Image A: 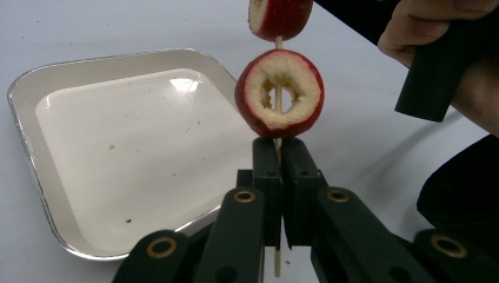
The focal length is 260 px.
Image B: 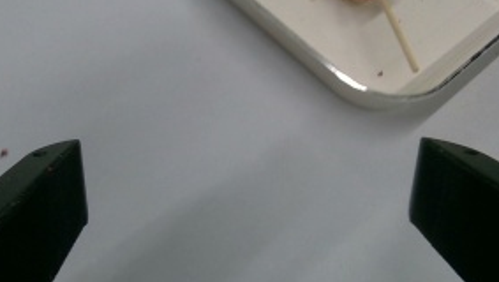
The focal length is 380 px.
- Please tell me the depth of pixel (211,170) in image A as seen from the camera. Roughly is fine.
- Around 178 mm
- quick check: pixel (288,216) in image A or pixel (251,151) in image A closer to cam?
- Pixel (288,216) in image A
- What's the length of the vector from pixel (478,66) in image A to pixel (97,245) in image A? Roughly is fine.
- Around 227 mm
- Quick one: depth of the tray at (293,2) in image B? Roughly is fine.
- Around 198 mm
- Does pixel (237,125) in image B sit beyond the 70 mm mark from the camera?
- Yes
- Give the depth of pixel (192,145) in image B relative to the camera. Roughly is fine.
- Around 153 mm
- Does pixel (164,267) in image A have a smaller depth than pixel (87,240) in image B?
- Yes
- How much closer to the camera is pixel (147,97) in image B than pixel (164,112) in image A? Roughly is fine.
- 39 mm
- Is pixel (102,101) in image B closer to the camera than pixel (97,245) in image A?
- No
